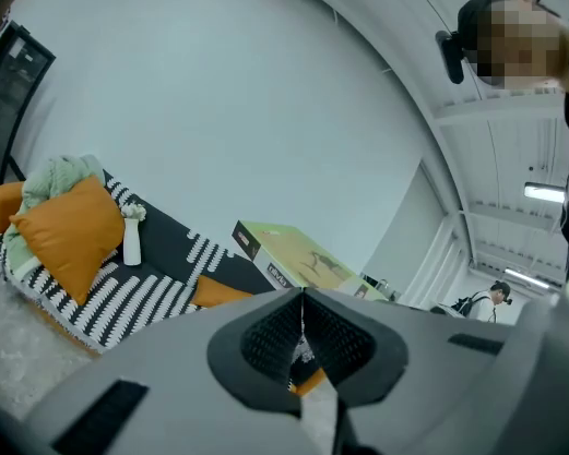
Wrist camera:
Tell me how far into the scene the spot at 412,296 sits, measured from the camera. That's 2.087 meters.
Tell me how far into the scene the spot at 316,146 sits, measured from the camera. That's 1.013 meters.
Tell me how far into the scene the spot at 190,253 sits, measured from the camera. That's 0.921 meters.
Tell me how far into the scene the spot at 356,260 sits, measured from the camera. That's 1.369 meters.
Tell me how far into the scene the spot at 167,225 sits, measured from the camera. That's 0.871 meters.
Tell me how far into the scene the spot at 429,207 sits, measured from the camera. That's 1.789 meters.
